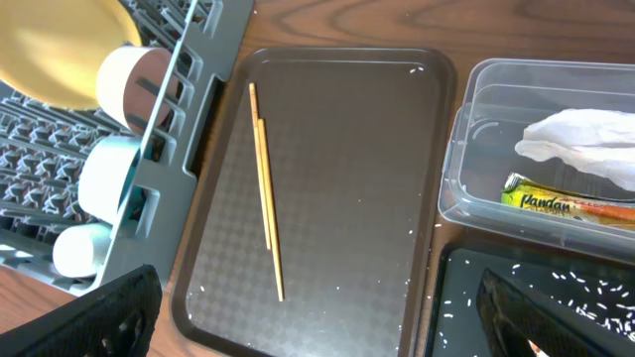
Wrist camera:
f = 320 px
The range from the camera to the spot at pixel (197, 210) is 44.5 centimetres.
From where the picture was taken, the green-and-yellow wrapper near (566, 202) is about 30.7 centimetres away.
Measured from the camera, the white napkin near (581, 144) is 29.9 centimetres away.
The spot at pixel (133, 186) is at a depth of 36.6 centimetres.
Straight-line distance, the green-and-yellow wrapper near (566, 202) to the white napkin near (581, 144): 5.7 centimetres.
